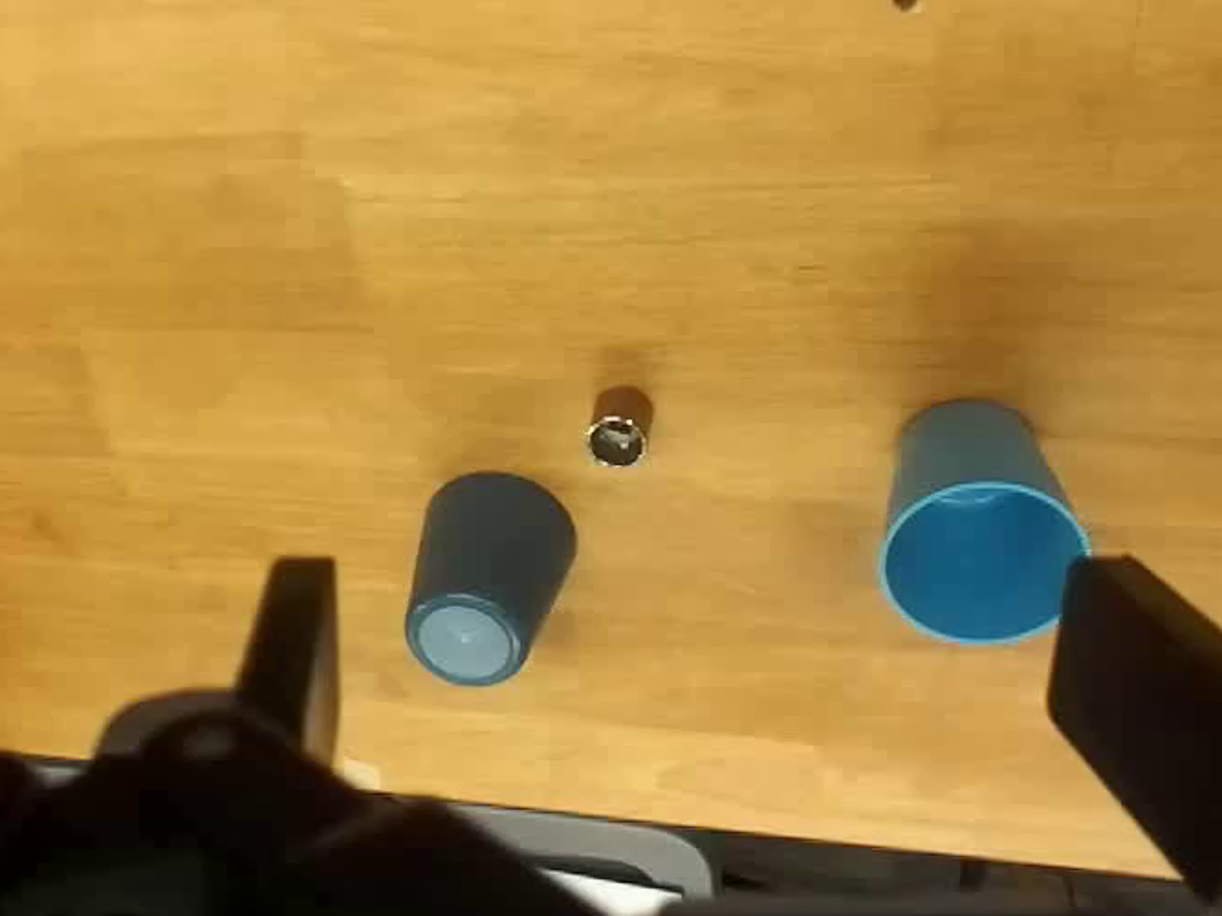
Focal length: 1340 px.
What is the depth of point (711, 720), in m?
0.70
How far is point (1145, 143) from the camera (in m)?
0.50
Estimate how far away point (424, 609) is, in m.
0.58
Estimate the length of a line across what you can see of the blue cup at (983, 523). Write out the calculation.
Physical span ≈ 7.3 cm
Edges: (888, 507), (1088, 541)
Span in pixels = √((1088 − 888)² + (541 − 507)²) = 203 px
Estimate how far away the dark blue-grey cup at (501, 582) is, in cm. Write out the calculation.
Physical span ≈ 6.6 cm
Edges: (416, 565), (558, 594)
Span in pixels = √((558 − 416)² + (594 − 565)²) = 145 px
Depth = focal length × physical span / span in pixels = 1340 × 6.6 / 145 = 61.0 cm
